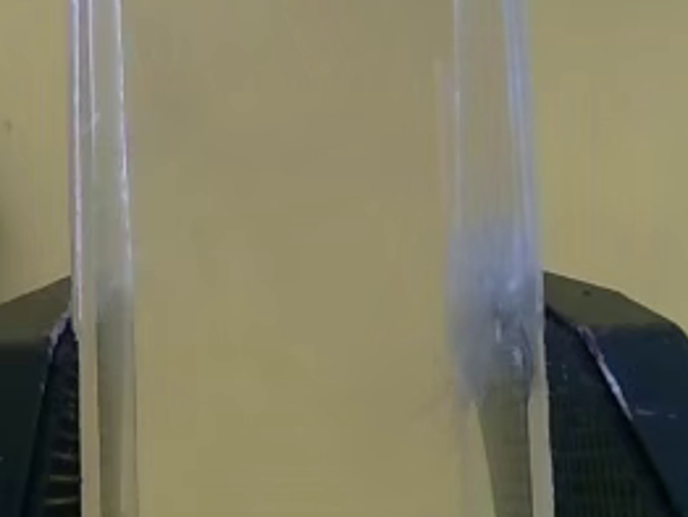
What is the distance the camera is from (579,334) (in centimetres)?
7.9

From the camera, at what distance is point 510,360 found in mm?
89

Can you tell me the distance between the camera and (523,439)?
0.282 feet

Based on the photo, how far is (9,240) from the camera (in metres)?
0.186

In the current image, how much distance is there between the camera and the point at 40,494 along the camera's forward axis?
0.063 metres

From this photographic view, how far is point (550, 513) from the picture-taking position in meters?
0.083
